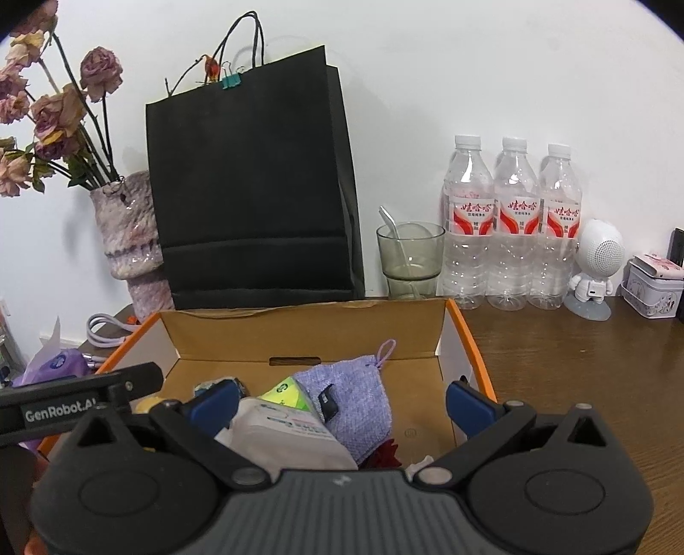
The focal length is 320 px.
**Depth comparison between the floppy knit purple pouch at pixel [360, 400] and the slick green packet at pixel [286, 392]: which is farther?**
slick green packet

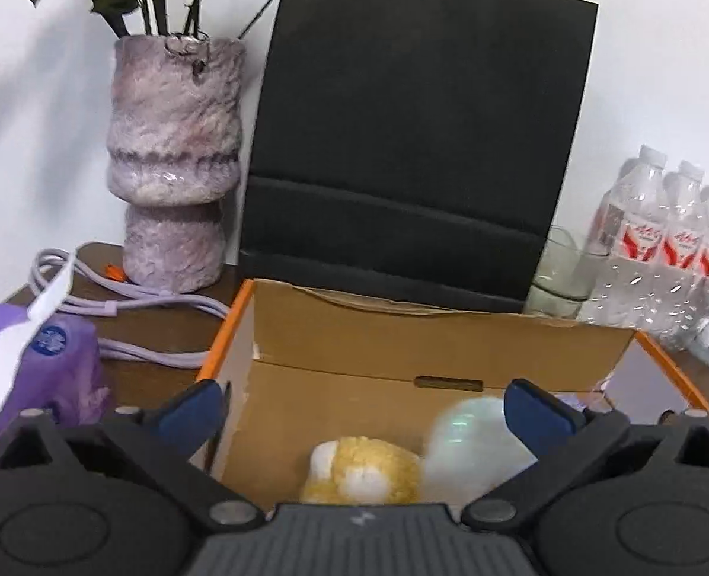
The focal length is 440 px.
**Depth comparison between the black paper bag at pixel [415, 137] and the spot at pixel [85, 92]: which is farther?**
spot at pixel [85, 92]

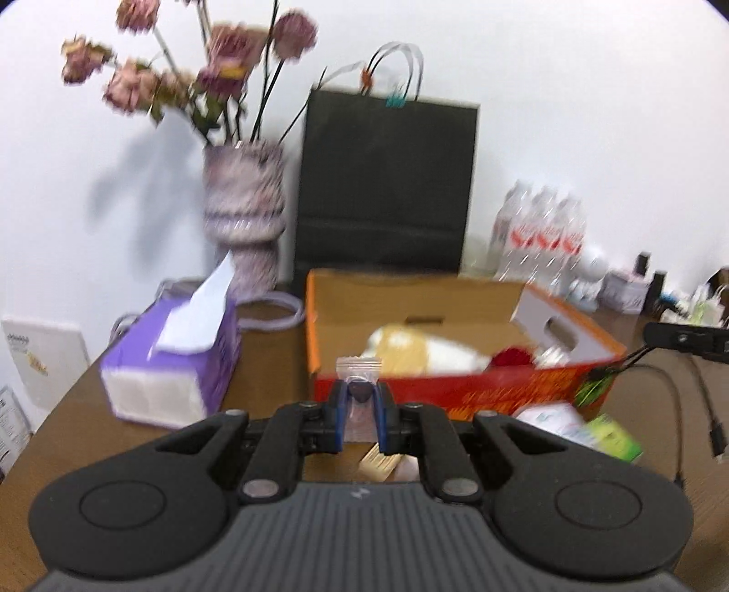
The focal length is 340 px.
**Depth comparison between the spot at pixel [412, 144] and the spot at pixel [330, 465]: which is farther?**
spot at pixel [412, 144]

